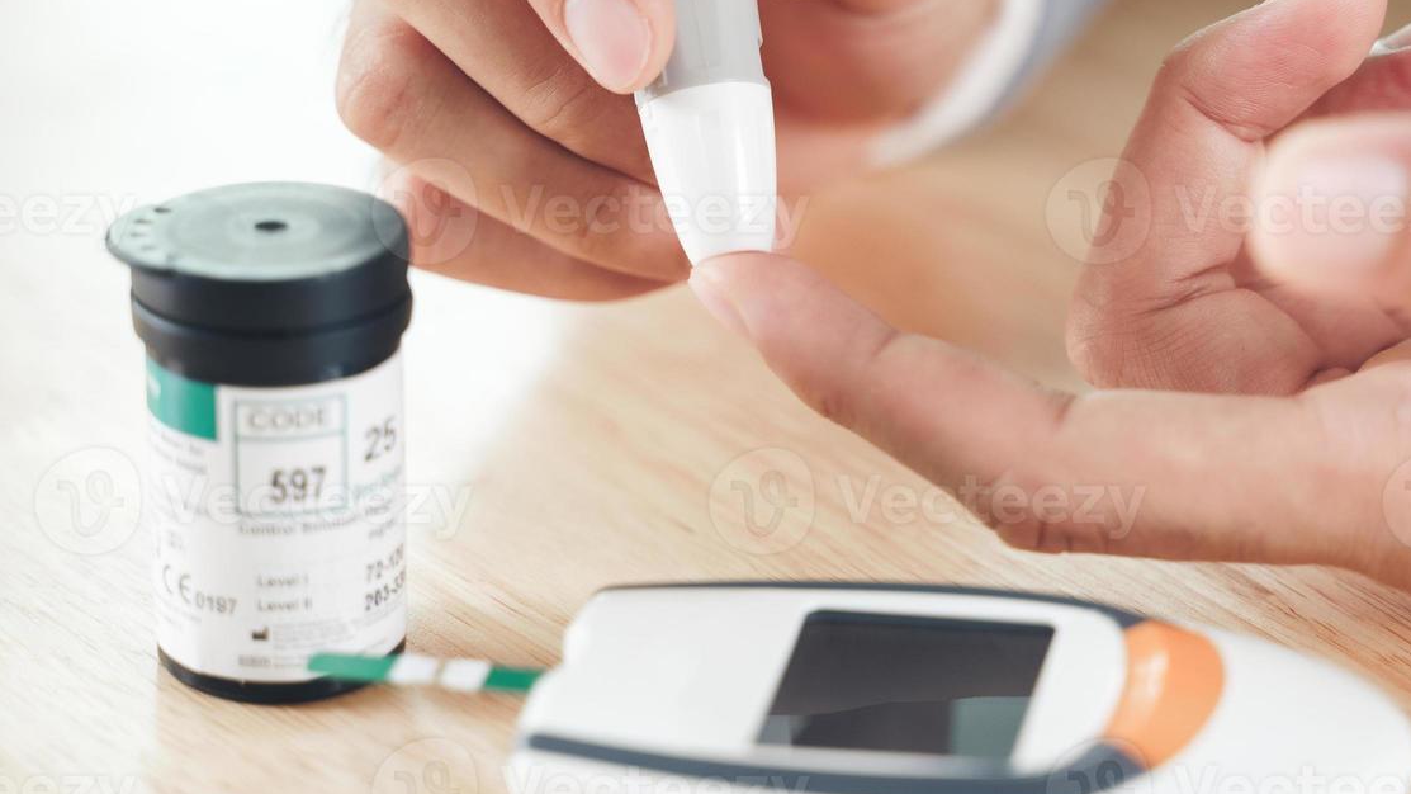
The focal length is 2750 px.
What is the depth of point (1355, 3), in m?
0.344
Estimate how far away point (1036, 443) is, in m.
0.295
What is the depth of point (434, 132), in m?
0.378
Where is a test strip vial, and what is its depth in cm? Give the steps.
Pixel: (270, 430)
Edges: (266, 184), (278, 702)
Size in pixels = √((278 − 266)² + (702 − 184)²) = 518 px
Real size ≈ 5.5 cm
Distance from the camera = focal length × real size / size in pixels = 2750 × 5.5 / 518 = 29.2 cm
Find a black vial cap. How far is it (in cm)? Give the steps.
Pixel: (266, 282)
Edges: (132, 279), (408, 286)
Size in pixels = √((408 − 132)² + (286 − 279)²) = 276 px
Real size ≈ 2.9 cm
Distance from the camera = focal length × real size / size in pixels = 2750 × 2.9 / 276 = 28.9 cm
